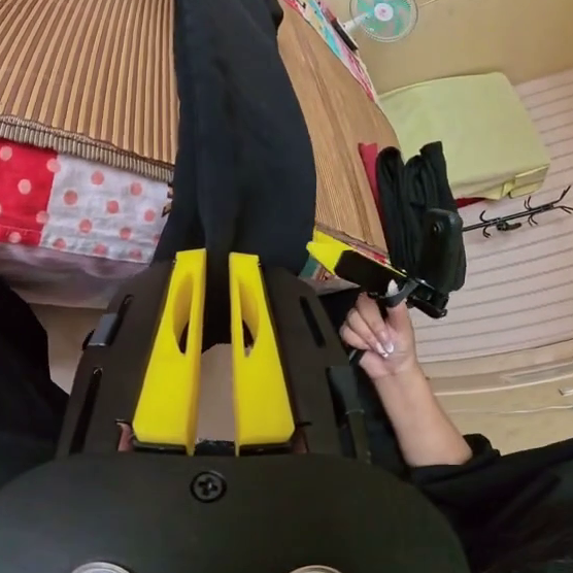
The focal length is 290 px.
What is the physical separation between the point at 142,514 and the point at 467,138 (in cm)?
280.3

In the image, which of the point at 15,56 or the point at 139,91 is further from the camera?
the point at 139,91

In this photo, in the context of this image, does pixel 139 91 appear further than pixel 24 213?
Yes

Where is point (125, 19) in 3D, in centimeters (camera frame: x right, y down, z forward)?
(-15.7, -28.8, 19.3)

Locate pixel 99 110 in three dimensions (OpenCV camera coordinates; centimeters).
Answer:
(-14.0, -13.6, 16.6)

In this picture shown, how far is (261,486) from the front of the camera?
0.165 feet

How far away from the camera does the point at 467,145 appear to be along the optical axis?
6.621ft

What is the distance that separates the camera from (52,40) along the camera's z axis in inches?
5.08

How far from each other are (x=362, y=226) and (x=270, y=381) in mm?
618

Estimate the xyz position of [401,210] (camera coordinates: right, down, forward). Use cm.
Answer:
(33.8, -20.9, 80.3)

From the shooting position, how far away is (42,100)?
12.8cm

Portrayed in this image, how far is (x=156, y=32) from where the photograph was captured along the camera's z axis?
0.230 m

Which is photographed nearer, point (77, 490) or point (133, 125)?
point (77, 490)

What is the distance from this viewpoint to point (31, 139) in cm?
12.3

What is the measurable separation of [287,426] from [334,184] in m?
0.556

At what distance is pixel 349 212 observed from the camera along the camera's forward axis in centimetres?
60.3

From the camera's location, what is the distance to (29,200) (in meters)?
0.138

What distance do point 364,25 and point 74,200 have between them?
2.081 metres

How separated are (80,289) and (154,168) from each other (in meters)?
0.174

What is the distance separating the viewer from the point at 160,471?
48mm

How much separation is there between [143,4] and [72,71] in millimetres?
187
